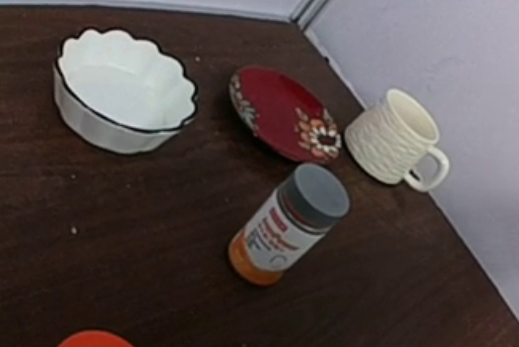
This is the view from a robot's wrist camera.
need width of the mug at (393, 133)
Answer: 13.6 centimetres.
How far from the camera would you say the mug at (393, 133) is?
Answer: 64.1 centimetres.
